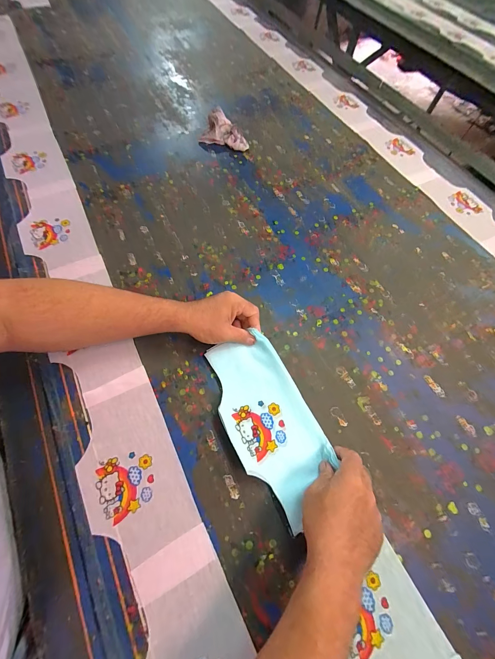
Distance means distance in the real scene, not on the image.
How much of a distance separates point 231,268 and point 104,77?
0.851 m

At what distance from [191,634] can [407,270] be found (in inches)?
27.57

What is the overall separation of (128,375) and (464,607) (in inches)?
22.24

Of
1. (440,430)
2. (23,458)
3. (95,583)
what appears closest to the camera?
(95,583)

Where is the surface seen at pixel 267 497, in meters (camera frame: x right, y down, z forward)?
(0.027, 0.242, 0.425)

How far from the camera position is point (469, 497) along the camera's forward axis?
451 mm

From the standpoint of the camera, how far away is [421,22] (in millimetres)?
1153

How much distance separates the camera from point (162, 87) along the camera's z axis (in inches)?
31.12

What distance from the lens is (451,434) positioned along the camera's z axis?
0.484 meters

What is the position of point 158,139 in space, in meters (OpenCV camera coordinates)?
(-0.251, -0.538, 0.721)

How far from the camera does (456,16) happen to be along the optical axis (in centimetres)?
122.3

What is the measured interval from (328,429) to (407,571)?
194 mm

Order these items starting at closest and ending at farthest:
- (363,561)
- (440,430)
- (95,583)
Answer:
(363,561) → (95,583) → (440,430)

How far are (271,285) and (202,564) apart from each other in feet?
1.475

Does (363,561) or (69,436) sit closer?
(363,561)

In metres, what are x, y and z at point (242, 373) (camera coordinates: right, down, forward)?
(-0.010, 0.072, 0.472)

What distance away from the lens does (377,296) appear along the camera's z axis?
57.5 centimetres

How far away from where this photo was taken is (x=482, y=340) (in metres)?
0.559

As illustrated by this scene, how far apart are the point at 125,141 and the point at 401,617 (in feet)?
3.534

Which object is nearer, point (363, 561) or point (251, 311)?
point (363, 561)

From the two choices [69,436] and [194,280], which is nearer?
[69,436]

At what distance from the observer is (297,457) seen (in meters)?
0.435

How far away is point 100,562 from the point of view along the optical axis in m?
0.372
